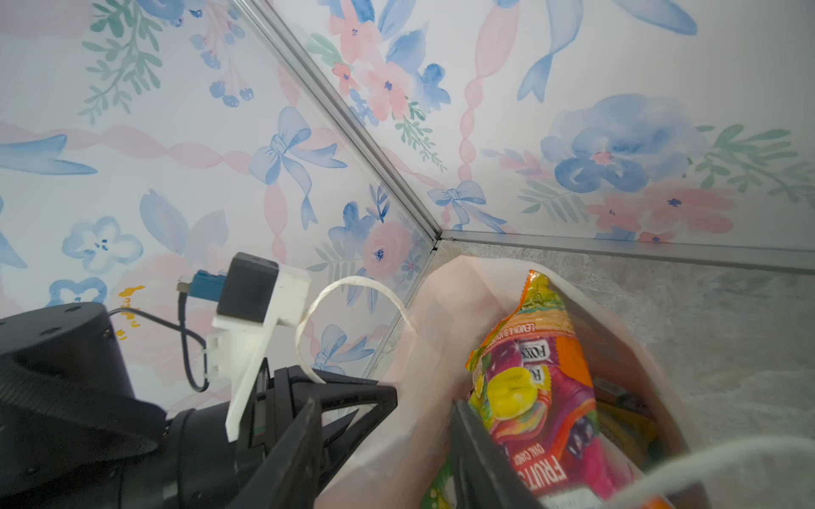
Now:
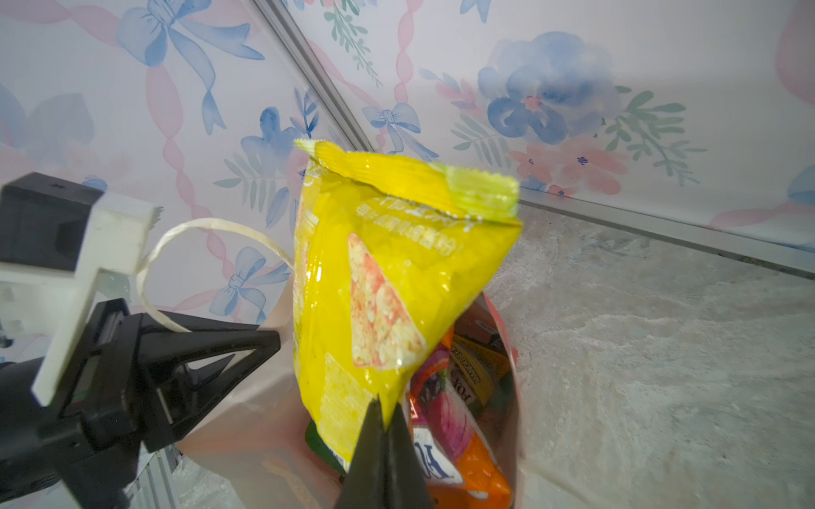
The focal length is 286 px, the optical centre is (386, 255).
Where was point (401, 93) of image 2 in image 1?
[465, 172]
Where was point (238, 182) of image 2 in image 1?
[325, 266]
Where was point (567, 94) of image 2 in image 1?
[640, 144]
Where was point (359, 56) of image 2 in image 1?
[425, 150]
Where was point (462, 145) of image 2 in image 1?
[531, 208]
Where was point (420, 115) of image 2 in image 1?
[484, 187]
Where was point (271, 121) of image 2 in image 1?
[351, 213]
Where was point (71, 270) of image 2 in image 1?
[261, 321]
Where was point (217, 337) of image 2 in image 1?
[347, 388]
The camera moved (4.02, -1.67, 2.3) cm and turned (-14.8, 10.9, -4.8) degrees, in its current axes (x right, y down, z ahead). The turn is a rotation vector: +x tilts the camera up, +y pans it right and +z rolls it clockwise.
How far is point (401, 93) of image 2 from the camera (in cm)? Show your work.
Same point in image 1: (465, 172)
Lens distortion: small, but non-square pixels can throw off triangulation
Estimated depth ≈ 47.1 cm
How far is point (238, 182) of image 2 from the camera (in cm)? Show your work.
Same point in image 1: (325, 266)
Lens distortion: small
With the camera's turn undone = (325, 266) rotated by (14.8, -10.9, 4.8) degrees = (265, 181)
Disparity in x = 265 - 238 = 27 px
Pixels from centre = 265 - 386 = -121 px
Depth = (focal length × move right - pixels from centre × move ahead) / disparity = (286 × 4.02 - (-121) × 2.3) / 27 = (1149.72 - (-278.3)) / 27 = 1428.02 / 27 = 52.9 cm
